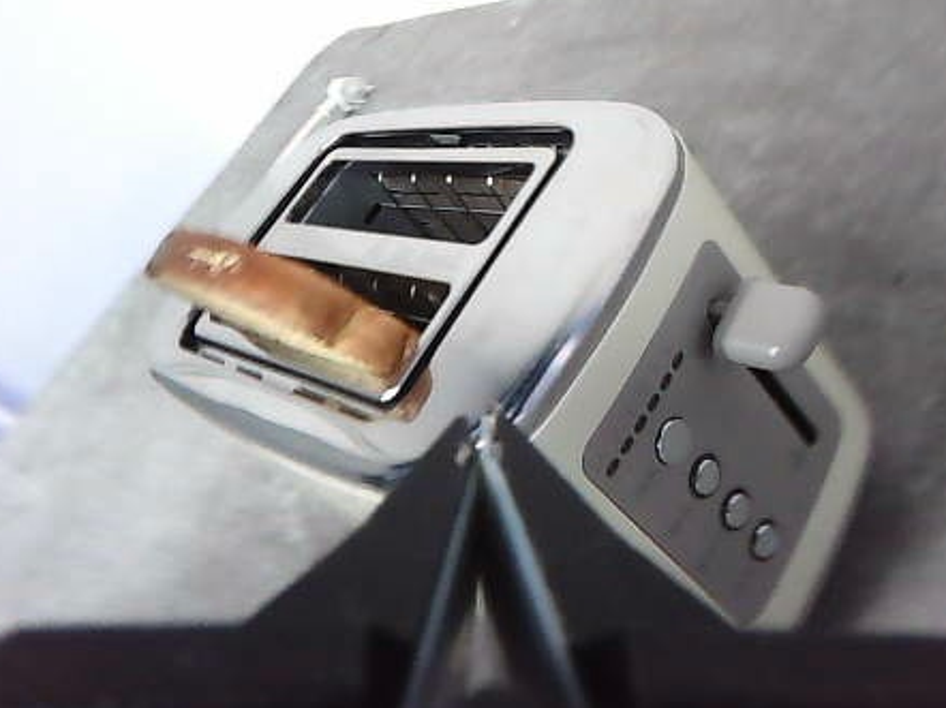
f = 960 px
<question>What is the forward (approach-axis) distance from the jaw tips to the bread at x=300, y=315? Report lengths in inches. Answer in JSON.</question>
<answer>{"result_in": 6.3}</answer>
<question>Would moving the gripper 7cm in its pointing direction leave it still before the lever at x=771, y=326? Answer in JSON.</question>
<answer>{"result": true}</answer>
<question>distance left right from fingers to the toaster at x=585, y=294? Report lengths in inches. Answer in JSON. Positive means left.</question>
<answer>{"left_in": -1.1}</answer>
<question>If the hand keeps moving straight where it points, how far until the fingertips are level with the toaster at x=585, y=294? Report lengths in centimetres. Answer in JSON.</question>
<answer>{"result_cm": 14.2}</answer>
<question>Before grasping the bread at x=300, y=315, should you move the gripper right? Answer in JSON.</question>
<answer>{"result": false}</answer>
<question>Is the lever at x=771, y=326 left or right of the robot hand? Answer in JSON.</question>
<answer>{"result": "right"}</answer>
